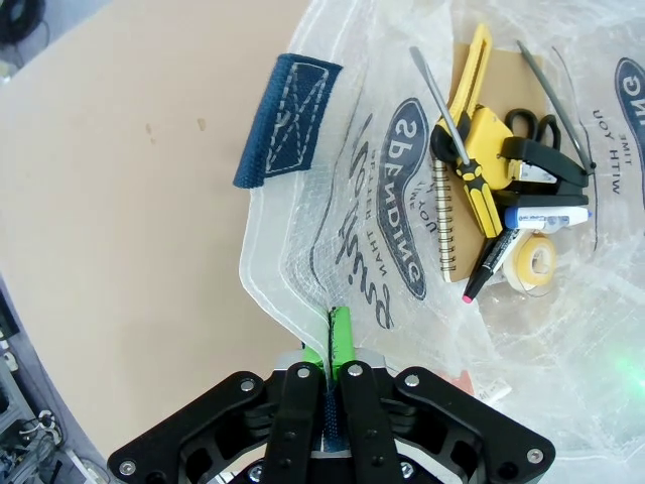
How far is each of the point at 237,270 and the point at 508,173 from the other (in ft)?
0.862

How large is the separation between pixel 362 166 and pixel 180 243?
0.240 m

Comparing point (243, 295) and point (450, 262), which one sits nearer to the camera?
point (450, 262)

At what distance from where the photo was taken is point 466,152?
236mm

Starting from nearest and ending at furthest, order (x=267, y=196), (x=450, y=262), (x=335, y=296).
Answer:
(x=267, y=196) < (x=335, y=296) < (x=450, y=262)

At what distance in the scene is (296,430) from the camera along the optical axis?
3.27 inches

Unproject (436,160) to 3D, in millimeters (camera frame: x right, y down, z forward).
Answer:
(83, -62, 250)

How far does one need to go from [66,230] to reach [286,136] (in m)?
0.374

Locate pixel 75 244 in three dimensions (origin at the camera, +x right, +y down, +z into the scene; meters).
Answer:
(-0.286, -0.003, 0.356)

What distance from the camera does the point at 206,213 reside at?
34.6 centimetres

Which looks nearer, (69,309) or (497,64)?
(497,64)

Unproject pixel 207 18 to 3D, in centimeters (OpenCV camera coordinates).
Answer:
(-11.5, -22.9, 30.4)

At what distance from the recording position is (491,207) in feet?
0.825

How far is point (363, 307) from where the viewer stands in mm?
186

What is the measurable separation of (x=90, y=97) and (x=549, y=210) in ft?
1.519

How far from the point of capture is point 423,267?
10.17 inches

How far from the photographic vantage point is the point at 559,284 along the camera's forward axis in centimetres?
30.0

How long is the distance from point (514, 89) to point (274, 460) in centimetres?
34.0

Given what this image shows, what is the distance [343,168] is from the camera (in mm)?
157

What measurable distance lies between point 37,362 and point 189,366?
1.579 meters

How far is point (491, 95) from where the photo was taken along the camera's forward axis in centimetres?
28.1

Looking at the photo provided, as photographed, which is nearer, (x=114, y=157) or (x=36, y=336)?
(x=114, y=157)

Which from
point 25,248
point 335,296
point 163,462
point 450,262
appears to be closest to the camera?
point 163,462
